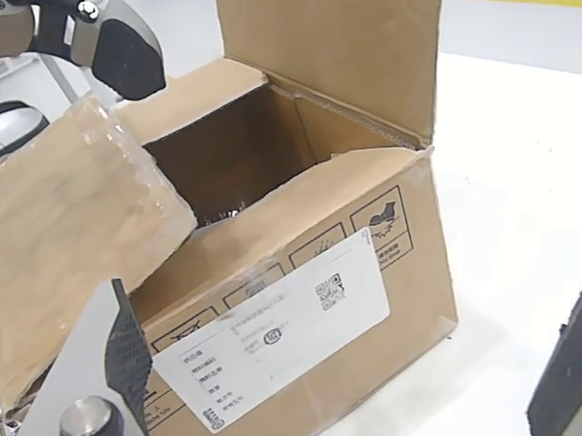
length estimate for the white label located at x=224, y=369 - 12.9 centimetres.
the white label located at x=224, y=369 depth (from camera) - 25.2 centimetres.
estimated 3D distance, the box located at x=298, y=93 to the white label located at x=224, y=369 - 21.0 centimetres.
